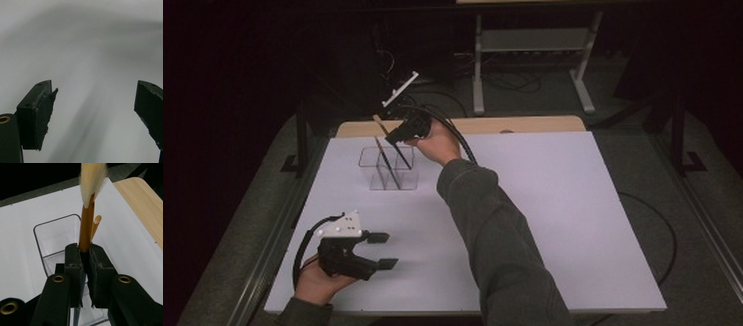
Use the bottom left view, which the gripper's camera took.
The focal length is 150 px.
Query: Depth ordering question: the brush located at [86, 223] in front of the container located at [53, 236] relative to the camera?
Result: yep
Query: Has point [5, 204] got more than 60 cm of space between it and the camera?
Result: yep
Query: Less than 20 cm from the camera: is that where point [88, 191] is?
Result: yep
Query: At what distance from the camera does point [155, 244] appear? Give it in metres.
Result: The camera is separated from point [155, 244] by 0.300 m.
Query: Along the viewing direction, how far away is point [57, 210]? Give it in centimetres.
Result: Seen from the camera, point [57, 210] lies at a depth of 32.6 cm.
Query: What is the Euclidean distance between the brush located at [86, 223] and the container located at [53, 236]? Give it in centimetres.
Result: In the real scene, the brush located at [86, 223] and the container located at [53, 236] are separated by 11.2 cm, point to point.
